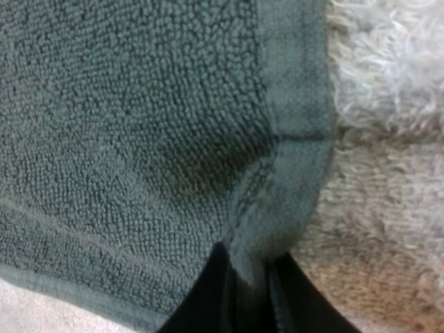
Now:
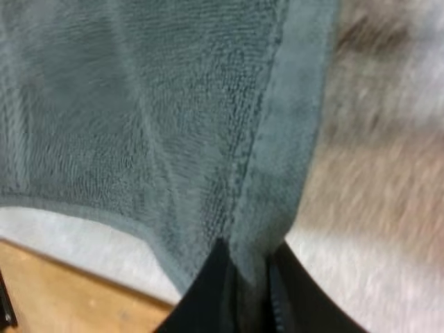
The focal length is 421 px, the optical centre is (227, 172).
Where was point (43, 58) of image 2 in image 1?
out of view
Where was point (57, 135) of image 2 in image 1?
out of view
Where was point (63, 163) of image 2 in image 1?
out of view
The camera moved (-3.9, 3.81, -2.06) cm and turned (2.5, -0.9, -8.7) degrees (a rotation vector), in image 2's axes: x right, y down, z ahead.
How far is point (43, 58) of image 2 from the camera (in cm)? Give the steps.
In image 1: out of view, so can't triangulate
Estimated depth ≈ 18.1 cm
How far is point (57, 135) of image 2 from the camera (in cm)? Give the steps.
In image 1: out of view, so can't triangulate
Estimated depth ≈ 19.2 cm
